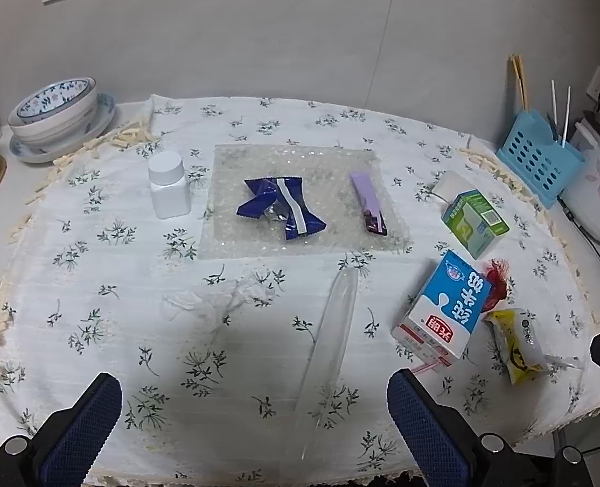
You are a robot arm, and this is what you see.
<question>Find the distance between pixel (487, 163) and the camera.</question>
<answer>I'd say 54.9 centimeters.</answer>
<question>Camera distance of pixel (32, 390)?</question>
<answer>I'd say 20.6 centimeters.</answer>
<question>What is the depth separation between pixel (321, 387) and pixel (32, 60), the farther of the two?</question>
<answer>Pixel (32, 60) is 11.4 centimeters farther back.</answer>
